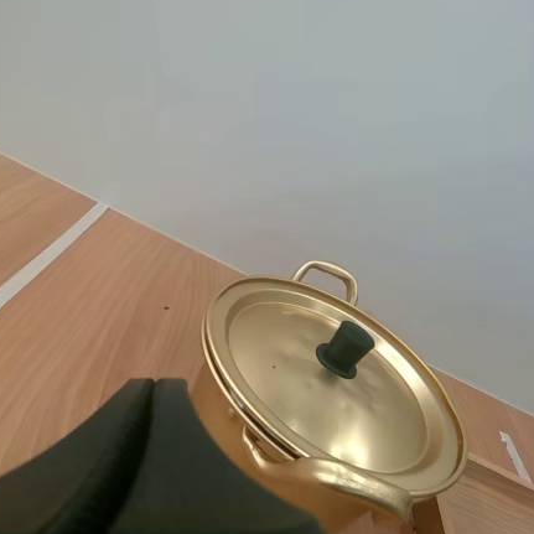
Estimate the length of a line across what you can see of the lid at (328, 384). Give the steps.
Actual span ≈ 16.0 cm
Endpoints: (242, 280), (420, 495)
Span in pixels = √((420 − 242)² + (495 − 280)²) = 279 px
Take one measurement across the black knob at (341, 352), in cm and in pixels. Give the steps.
Actual span ≈ 3.0 cm
Endpoints: (330, 369), (359, 326)
Span in pixels = √((359 − 330)² + (369 − 326)²) = 52 px
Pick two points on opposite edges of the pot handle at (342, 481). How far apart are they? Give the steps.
Actual span ≈ 7.6 cm
Endpoints: (245, 446), (410, 506)
Span in pixels = √((410 − 245)² + (506 − 446)²) = 176 px
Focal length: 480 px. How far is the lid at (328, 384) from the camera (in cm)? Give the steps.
Distance from the camera = focal length × actual span / span in pixels = 480 × 16.0 / 279 = 27.5 cm
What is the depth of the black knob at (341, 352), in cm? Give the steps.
Distance from the camera = focal length × actual span / span in pixels = 480 × 3.0 / 52 = 27.7 cm
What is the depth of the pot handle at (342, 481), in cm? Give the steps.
Distance from the camera = focal length × actual span / span in pixels = 480 × 7.6 / 176 = 20.7 cm
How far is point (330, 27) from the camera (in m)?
0.379
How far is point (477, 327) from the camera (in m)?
0.477
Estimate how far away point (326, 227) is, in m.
0.459
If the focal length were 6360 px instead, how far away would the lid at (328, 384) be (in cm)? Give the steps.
Distance from the camera = focal length × actual span / span in pixels = 6360 × 16.0 / 279 = 364.7 cm
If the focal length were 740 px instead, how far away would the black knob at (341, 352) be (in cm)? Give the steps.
Distance from the camera = focal length × actual span / span in pixels = 740 × 3.0 / 52 = 42.7 cm
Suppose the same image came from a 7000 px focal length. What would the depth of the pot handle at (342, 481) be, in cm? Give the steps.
Distance from the camera = focal length × actual span / span in pixels = 7000 × 7.6 / 176 = 302.3 cm
